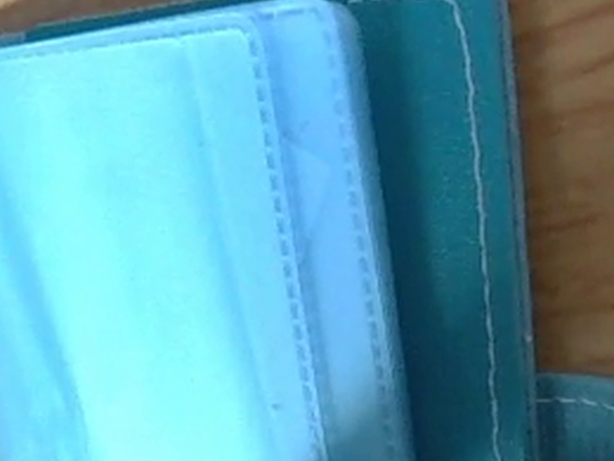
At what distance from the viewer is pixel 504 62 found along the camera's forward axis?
0.278 ft

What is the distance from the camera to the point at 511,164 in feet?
0.281

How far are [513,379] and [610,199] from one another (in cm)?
1.9

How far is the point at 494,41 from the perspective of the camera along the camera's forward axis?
0.084m

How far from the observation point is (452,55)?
8.6cm

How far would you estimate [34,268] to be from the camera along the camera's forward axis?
0.108m

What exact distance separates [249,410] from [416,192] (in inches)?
1.12

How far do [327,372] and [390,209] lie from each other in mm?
17

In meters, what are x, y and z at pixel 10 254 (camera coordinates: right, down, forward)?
(-0.033, 0.003, 0.110)

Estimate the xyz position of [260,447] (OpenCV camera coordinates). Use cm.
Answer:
(-0.5, 2.2, 9.6)

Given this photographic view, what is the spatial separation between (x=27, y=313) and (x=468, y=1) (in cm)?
6.1

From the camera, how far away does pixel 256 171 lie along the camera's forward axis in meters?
0.091

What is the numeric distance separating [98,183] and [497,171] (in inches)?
1.68

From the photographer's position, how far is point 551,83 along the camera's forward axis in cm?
8.6

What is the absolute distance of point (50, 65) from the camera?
0.336 feet

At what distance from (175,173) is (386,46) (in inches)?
0.98

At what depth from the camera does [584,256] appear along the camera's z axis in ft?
0.286

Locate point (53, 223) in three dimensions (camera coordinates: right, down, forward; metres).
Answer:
(-0.027, -0.001, 0.106)
